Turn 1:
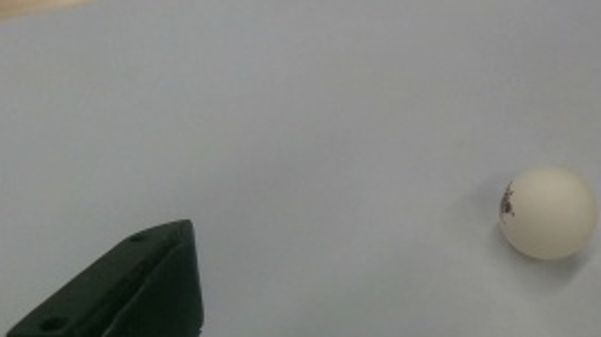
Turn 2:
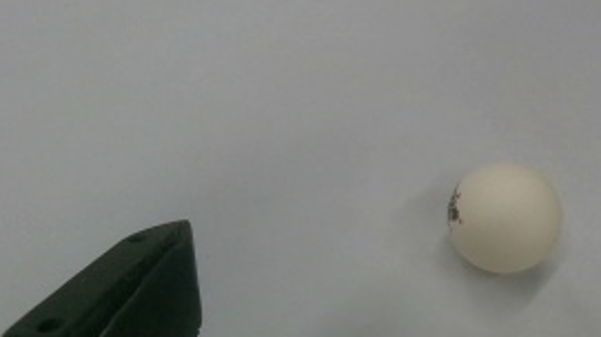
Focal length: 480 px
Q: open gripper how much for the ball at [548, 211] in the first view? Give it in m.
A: 0.039 m
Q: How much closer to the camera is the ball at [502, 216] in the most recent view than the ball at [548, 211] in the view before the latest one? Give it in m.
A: 0.033 m
